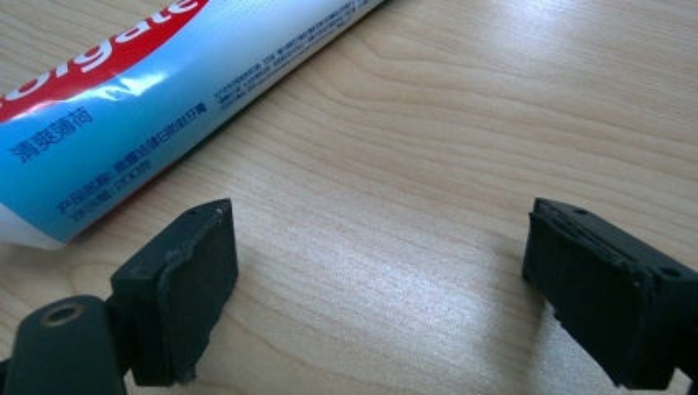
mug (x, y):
not in this picture
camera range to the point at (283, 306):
10.0 centimeters
